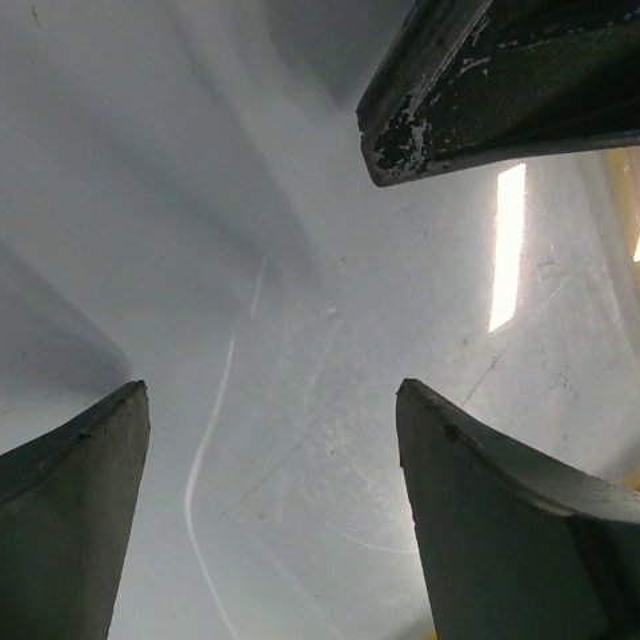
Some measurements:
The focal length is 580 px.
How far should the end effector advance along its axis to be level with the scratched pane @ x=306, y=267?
1.2 inches
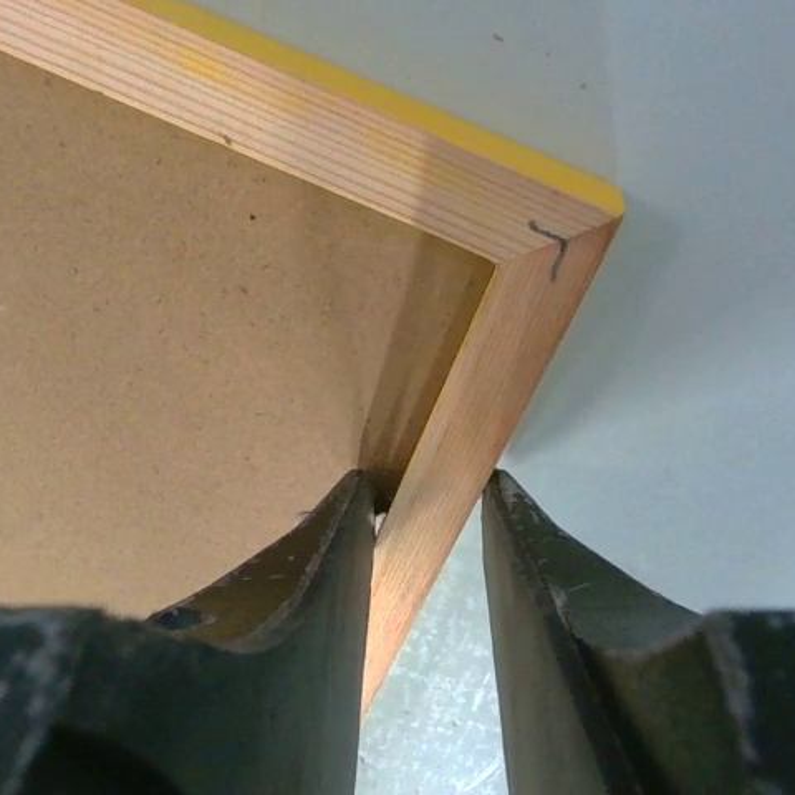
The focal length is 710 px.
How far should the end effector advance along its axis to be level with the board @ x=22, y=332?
1.1 inches
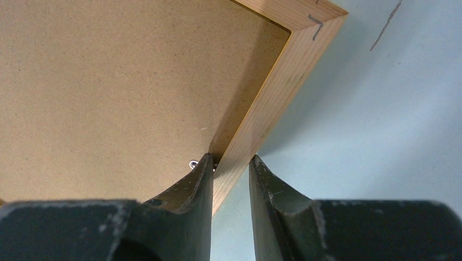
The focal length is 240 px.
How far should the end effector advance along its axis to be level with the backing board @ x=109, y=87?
1.4 inches
